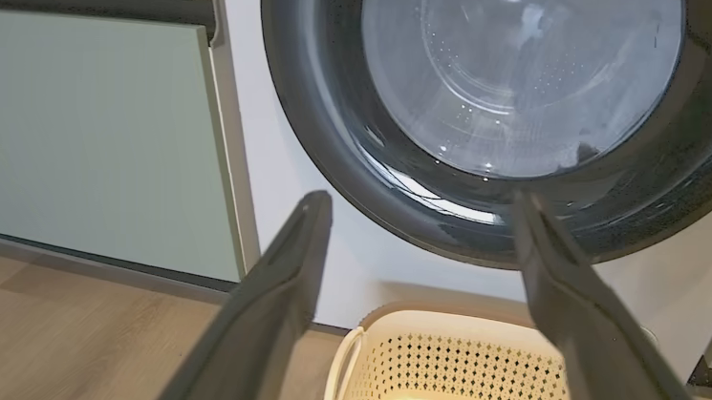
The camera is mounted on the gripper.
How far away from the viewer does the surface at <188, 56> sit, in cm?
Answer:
The camera is 53.3 cm from the surface at <188, 56>.
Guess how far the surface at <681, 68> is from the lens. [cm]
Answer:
Its depth is about 34.6 cm.
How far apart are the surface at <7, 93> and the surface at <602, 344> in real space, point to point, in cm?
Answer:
It comes to 79.7 cm.
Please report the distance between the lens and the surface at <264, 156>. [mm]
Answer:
The surface at <264, 156> sits about 581 mm away.
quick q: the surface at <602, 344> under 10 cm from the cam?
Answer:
yep
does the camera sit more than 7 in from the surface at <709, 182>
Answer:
yep
